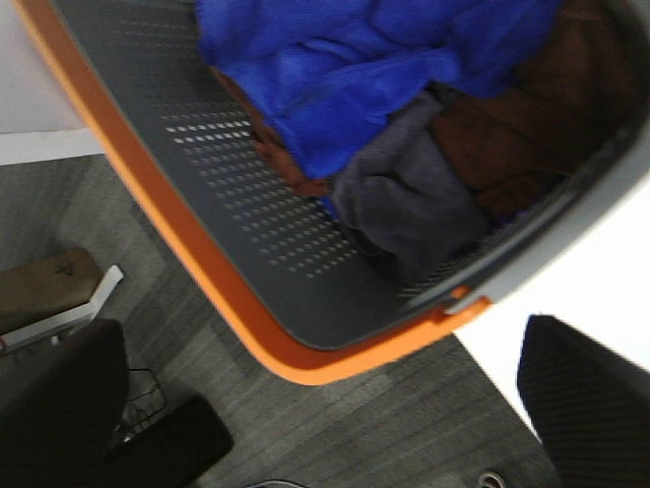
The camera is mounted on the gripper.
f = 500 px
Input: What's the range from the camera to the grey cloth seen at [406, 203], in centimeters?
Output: about 35 centimeters
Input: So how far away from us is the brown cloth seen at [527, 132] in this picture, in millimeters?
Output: about 331 millimeters
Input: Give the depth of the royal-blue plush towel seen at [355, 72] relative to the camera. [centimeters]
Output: about 34 centimeters
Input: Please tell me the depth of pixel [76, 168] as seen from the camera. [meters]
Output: about 1.93 meters
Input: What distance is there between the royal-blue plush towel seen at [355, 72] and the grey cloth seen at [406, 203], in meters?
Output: about 0.10 meters
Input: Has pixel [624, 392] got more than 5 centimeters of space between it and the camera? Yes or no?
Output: yes
